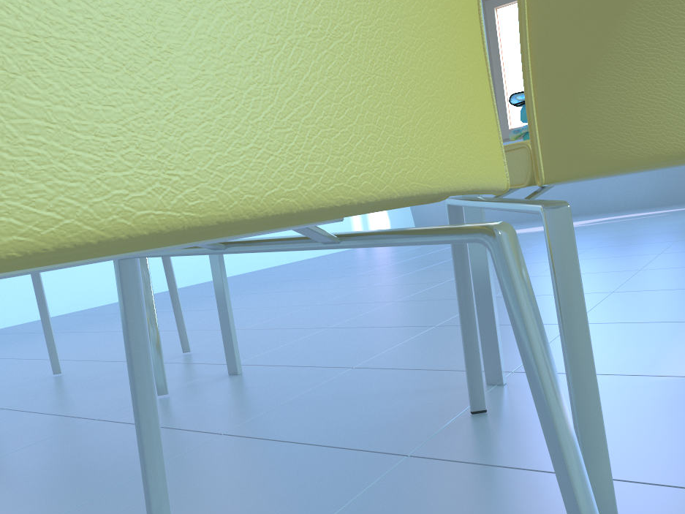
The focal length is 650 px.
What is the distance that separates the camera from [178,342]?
2031 millimetres

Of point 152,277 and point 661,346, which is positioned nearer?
point 661,346

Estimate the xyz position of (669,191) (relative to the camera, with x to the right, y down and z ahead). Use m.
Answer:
(2.52, -0.50, 5.00)

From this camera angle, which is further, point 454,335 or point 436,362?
point 454,335

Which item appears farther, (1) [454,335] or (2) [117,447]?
(1) [454,335]

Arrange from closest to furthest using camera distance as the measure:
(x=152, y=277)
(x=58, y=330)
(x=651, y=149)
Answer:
(x=651, y=149) < (x=58, y=330) < (x=152, y=277)

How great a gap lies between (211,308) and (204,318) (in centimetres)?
27

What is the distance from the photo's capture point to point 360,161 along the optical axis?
221mm

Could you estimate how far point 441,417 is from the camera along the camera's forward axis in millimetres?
988

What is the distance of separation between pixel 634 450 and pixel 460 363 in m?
0.52

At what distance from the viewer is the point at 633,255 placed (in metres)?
2.49

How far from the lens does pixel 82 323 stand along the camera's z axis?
2.93m

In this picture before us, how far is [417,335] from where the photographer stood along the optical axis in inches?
63.5

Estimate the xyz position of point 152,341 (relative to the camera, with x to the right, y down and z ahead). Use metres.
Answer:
(-0.40, 0.18, 1.36)

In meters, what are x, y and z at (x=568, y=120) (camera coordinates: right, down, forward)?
(0.19, -0.11, 0.54)

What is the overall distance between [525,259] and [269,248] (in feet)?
8.35

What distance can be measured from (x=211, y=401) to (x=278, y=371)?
0.68 feet

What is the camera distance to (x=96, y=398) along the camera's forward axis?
4.74ft

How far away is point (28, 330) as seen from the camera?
2955mm

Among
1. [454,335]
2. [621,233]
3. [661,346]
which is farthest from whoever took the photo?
[621,233]

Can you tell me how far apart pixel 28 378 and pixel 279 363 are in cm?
78

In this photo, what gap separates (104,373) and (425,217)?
4793 mm

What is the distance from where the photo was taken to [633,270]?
83.4 inches
